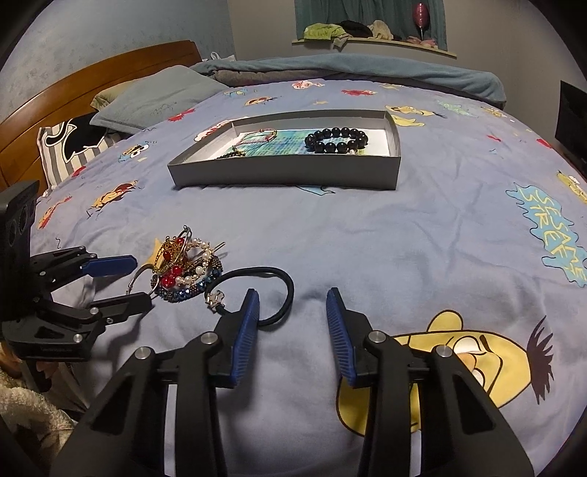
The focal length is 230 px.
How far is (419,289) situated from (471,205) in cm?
12.8

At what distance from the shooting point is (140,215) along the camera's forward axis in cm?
24.3

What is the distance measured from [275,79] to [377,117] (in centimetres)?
96.8

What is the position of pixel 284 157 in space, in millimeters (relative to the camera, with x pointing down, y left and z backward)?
(-82, 6, -212)

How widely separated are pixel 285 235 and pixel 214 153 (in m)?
0.274

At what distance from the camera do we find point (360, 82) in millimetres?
826

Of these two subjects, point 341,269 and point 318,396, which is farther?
point 341,269

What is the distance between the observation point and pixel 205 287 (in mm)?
150

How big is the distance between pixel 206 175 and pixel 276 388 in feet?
0.803

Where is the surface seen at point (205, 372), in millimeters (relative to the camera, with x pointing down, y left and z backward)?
(43, 28, -61)

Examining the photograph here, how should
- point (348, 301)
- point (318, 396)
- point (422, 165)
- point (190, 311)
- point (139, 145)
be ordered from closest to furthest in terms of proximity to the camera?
1. point (318, 396)
2. point (348, 301)
3. point (190, 311)
4. point (422, 165)
5. point (139, 145)

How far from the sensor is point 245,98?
0.750 metres

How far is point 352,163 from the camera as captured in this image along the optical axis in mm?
194

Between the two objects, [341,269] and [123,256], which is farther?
[123,256]

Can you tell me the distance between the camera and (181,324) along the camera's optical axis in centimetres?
13.9

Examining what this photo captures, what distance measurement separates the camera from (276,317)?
4.75 inches

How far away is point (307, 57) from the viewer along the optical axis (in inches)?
35.95

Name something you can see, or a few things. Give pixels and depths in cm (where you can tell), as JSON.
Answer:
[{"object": "hair tie", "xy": [264, 290]}, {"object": "pillow", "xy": [158, 99], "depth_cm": 73.3}, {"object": "wooden headboard", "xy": [92, 73]}]
